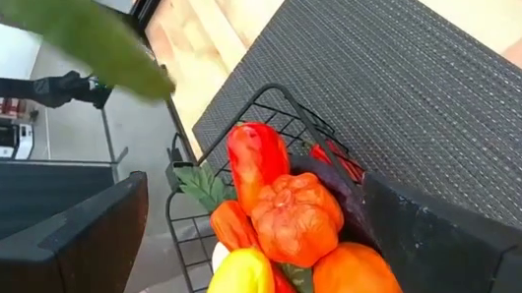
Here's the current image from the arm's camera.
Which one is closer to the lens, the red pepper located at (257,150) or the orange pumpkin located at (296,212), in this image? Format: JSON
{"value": "orange pumpkin"}

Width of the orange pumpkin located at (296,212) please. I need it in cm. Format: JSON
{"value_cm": 7.1}

